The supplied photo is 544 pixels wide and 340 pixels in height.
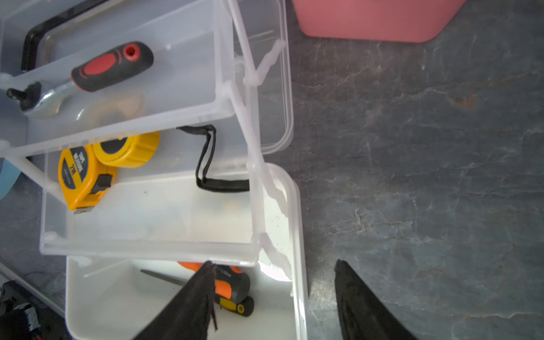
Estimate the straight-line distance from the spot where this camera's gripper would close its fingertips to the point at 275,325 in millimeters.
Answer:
164

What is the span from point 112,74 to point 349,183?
216 mm

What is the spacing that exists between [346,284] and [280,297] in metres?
0.16

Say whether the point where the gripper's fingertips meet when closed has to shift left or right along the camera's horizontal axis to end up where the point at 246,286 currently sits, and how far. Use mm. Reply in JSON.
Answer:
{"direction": "left", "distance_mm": 28}

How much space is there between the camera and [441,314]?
0.17 m

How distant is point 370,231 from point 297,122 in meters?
0.13

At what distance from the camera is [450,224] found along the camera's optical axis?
0.17m

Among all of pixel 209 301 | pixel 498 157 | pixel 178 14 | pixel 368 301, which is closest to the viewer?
pixel 368 301

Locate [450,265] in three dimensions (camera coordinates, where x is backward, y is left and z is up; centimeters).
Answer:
(-17.2, -16.1, -8.3)

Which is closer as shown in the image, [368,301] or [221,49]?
[368,301]

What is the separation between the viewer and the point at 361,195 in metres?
0.20

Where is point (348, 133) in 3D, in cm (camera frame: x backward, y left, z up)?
(-20.1, -8.0, 3.3)

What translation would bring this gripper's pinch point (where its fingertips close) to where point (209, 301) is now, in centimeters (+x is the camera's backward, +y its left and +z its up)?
(0.7, 3.0, -0.8)

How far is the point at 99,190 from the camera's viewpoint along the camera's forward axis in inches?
7.86

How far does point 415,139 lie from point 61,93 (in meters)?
0.32

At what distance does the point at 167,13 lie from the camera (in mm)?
136

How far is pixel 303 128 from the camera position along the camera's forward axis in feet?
0.70

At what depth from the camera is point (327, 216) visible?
20.3cm

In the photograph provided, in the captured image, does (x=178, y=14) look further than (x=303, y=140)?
No

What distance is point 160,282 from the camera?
0.853 feet

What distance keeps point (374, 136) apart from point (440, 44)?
0.10 m

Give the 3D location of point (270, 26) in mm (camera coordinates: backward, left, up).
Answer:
(-230, 3, 158)

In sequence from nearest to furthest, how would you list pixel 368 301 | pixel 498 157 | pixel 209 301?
pixel 368 301
pixel 209 301
pixel 498 157

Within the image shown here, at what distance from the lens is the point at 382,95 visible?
0.19 metres

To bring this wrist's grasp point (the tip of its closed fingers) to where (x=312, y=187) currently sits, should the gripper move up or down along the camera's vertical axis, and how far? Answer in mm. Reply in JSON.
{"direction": "up", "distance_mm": 29}

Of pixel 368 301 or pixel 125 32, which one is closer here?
pixel 368 301

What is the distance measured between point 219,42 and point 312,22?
0.14 meters
